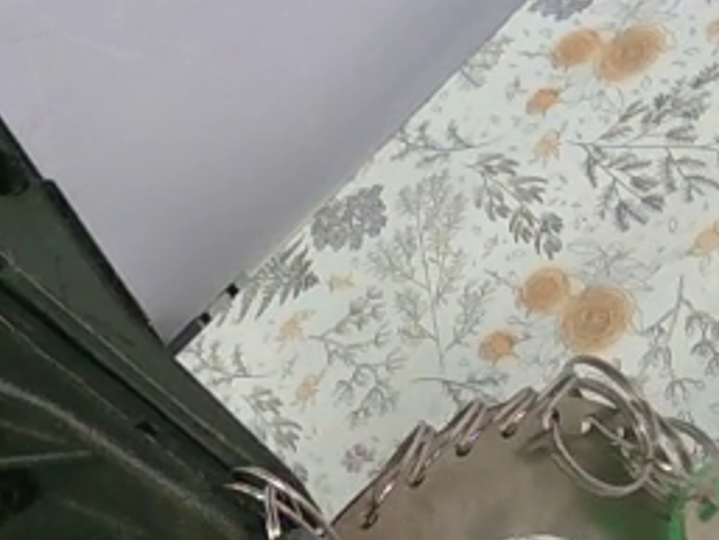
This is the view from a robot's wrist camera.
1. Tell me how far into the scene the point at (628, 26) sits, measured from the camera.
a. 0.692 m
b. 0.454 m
a
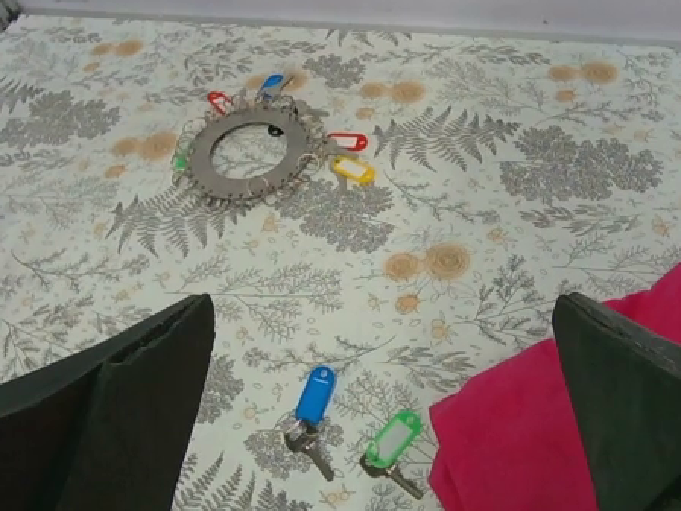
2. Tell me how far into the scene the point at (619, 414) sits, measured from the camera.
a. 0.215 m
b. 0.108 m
b
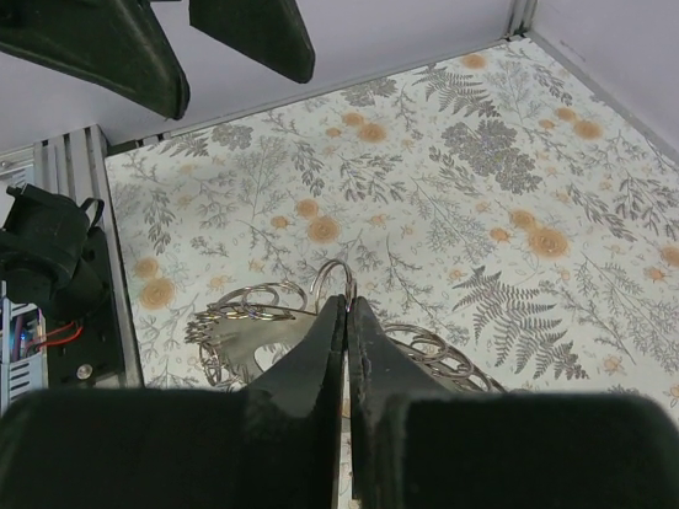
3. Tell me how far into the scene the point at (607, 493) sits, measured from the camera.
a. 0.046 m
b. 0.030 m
b
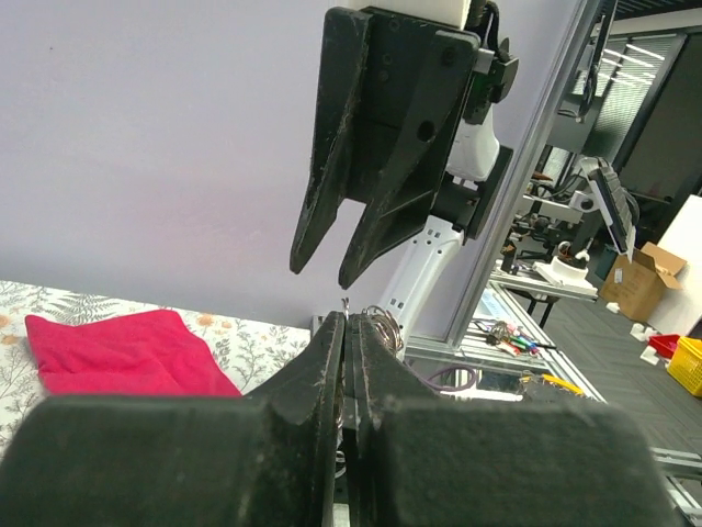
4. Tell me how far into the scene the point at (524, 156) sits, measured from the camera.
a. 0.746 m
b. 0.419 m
a
